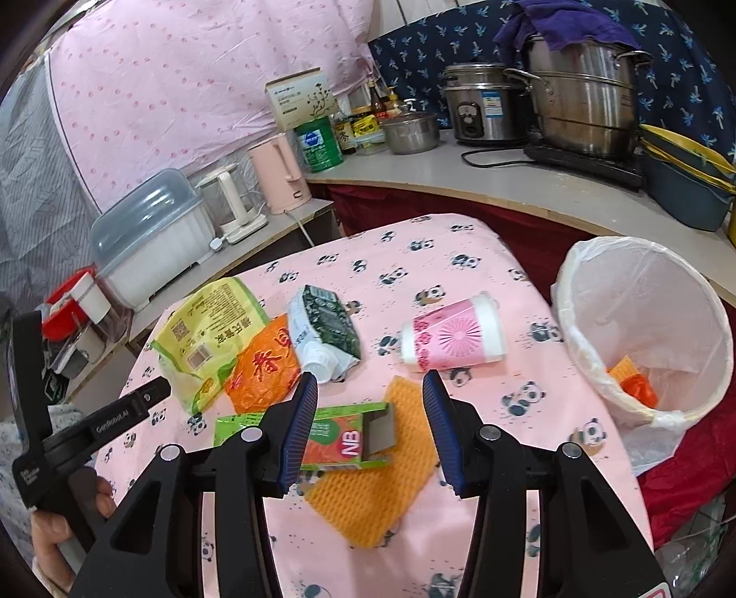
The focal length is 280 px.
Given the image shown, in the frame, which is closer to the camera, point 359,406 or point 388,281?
point 359,406

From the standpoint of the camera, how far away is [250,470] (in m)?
0.062

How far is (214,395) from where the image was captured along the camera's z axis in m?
0.294

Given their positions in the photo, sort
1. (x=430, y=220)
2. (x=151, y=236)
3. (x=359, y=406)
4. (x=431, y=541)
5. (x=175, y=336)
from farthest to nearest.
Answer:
1. (x=151, y=236)
2. (x=430, y=220)
3. (x=175, y=336)
4. (x=359, y=406)
5. (x=431, y=541)

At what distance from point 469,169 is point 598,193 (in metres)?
0.286

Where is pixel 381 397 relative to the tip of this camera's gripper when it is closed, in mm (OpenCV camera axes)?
(9, 42, 117)

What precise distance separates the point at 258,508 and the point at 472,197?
20.22 inches

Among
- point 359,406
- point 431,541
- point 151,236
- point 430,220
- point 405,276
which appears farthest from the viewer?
point 151,236

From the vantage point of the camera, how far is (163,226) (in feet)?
1.972

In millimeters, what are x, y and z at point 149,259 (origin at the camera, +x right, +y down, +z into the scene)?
(-614, -139, 613)

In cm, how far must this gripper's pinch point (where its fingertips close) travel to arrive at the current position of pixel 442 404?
4.3

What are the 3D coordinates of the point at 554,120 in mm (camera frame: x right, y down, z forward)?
(384, -393, 402)

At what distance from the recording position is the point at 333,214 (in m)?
0.797

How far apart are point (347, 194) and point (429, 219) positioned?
42.3 cm

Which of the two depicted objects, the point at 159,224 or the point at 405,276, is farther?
the point at 159,224

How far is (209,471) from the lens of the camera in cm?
6.3

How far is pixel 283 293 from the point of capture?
425 mm

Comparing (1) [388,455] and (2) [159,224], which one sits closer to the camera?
(1) [388,455]

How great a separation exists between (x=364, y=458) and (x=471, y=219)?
401mm

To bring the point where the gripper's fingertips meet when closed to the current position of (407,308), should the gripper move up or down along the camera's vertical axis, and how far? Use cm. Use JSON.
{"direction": "up", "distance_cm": 3.7}

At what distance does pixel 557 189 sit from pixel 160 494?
580 millimetres

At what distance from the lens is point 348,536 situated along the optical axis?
15.3 cm

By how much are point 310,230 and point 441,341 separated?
25.44 inches

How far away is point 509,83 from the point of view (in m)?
0.514

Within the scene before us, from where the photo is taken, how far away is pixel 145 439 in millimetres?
272

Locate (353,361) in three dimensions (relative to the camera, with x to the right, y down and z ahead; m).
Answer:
(-0.015, 0.048, 0.261)

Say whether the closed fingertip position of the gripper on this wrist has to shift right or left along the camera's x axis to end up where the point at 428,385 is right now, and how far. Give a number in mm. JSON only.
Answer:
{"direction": "right", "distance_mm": 22}
